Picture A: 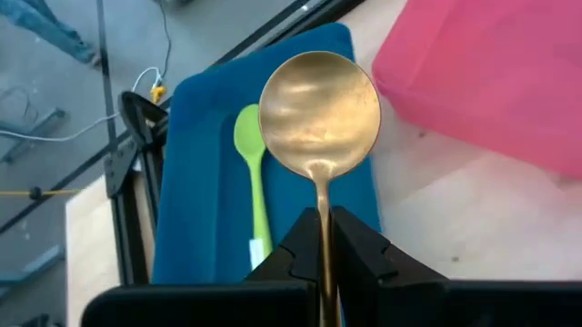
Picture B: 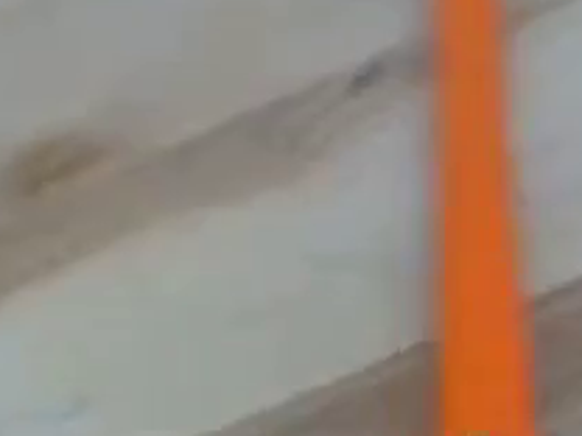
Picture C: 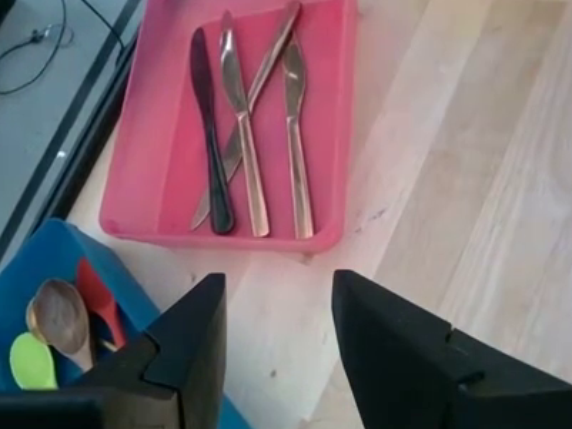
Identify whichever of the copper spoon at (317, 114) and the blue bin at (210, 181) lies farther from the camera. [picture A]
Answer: The blue bin.
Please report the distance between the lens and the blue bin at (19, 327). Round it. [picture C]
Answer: Around 16 inches.
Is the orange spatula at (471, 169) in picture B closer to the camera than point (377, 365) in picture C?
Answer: Nope.
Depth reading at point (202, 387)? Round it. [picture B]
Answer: Around 6 inches.
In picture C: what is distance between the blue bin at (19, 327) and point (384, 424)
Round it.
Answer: Around 17 inches.
